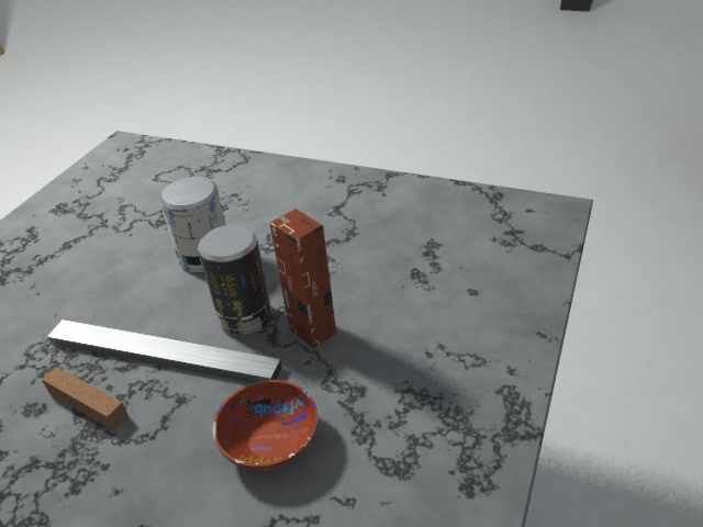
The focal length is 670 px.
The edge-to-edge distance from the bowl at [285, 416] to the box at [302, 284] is 0.077 m.
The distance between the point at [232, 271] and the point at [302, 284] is 0.082 m.
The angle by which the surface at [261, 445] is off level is 0°.
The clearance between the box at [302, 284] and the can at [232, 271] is 0.027 m.
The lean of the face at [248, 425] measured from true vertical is 61°.
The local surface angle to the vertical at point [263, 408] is 55°.
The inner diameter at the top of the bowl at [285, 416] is 0.099 m.
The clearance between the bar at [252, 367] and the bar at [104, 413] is 0.046 m.
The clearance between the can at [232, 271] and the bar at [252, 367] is 0.032 m.
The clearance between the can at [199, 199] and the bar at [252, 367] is 0.128 m.
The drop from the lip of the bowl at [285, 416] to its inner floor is 0.030 m.
